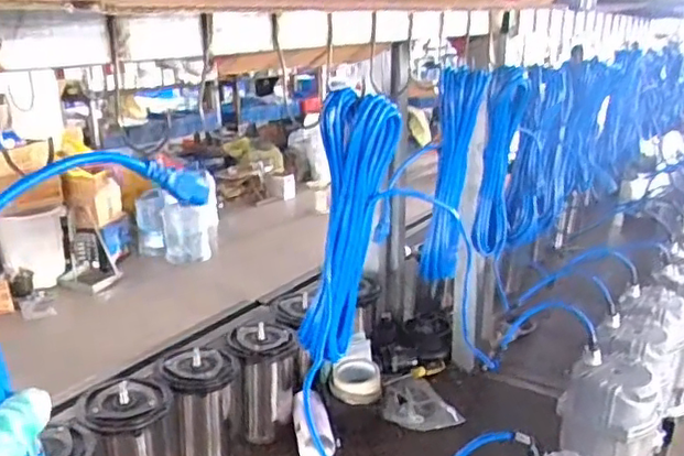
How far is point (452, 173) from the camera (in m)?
1.078
